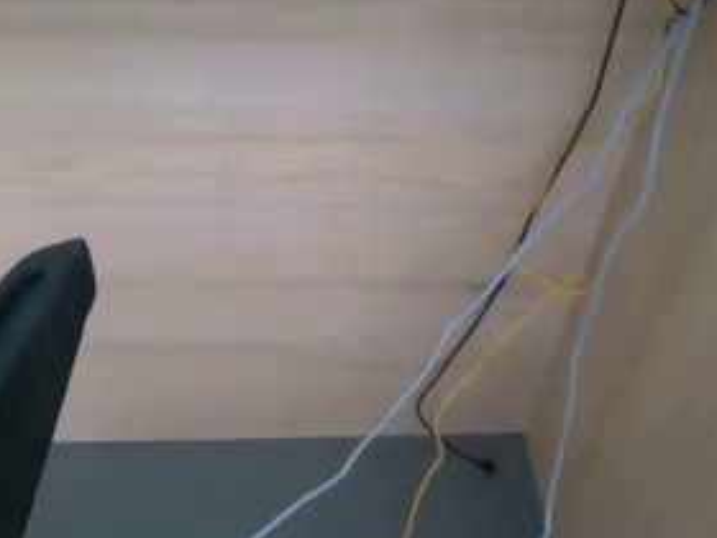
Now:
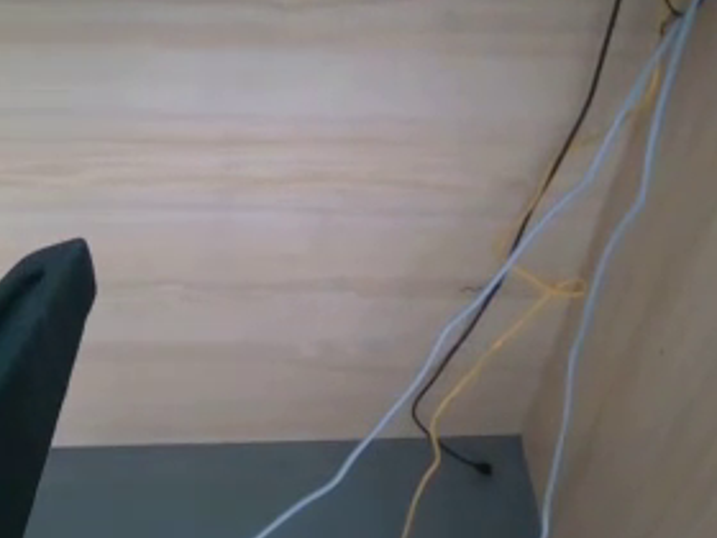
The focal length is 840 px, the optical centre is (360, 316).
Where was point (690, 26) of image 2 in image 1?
[694, 25]
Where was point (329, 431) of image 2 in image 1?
[332, 428]
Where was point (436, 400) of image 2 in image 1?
[440, 398]
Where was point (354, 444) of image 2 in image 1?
[358, 441]
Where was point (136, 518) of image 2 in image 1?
[140, 513]
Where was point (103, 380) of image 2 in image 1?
[108, 375]
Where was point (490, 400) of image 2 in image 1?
[493, 399]
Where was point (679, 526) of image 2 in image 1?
[681, 523]
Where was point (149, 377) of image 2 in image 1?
[154, 373]
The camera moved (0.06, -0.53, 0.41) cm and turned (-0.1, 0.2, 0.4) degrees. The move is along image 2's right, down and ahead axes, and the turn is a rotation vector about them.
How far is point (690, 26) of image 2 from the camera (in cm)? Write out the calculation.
Match in image 1: (694, 25)
Lens distortion: small
With the camera's turn undone = (694, 25) rotated by (0.1, -0.2, -0.4) degrees = (689, 21)
Disparity in y = 21 - 26 = -5 px, too small to triangulate
Depth ~ 68.1 cm
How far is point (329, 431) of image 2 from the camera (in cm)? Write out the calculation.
Match in image 1: (332, 428)
Lens distortion: small
With the camera's turn undone = (332, 428) rotated by (0.1, -0.2, -0.4) degrees = (330, 427)
Disparity in y = 427 - 431 = -4 px, too small to triangulate
Depth ~ 112.2 cm
